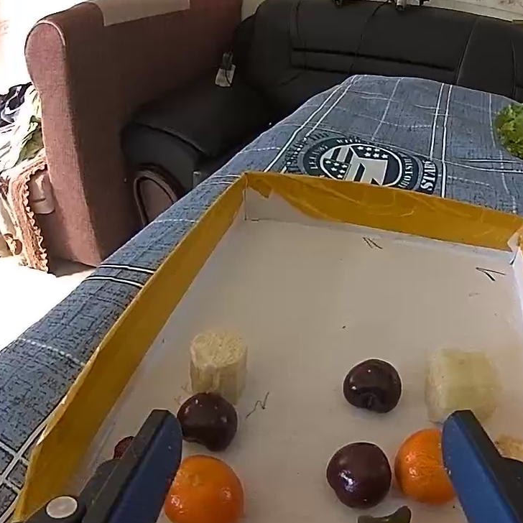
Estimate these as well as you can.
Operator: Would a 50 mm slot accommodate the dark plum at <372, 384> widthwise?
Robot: Yep.
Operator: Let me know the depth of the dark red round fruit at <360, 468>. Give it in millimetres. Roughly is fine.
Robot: 174 mm.
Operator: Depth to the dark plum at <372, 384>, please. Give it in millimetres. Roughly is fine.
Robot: 211 mm.
